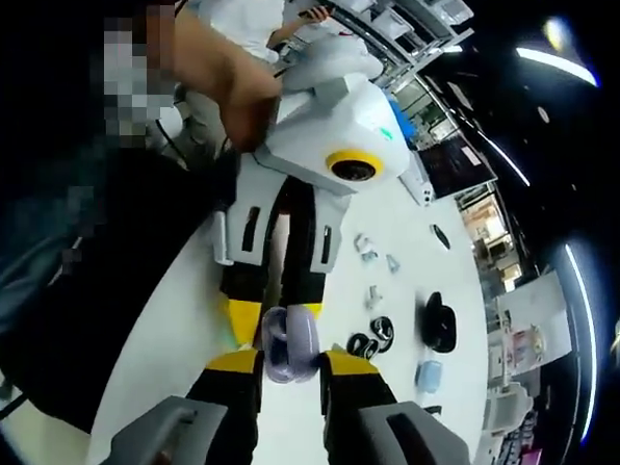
Prompt: Along the viewing direction, how far away is the spot at pixel 309,269, in mm?
Response: 148 millimeters

Prompt: Looking at this photo, what's the depth of the spot at pixel 350,359, in mm?
Response: 93 millimeters

Prompt: Depth to the spot at pixel 334,283, please. [mm]
Response: 221 millimeters

Prompt: How far away from the viewer does the spot at pixel 424,213 sit, in mm?
Response: 566 millimeters

Prompt: Range to the spot at pixel 386,215, in mm?
Response: 375 millimeters

Prompt: So which is further, the spot at pixel 390,210 or the spot at pixel 303,241?
Response: the spot at pixel 390,210

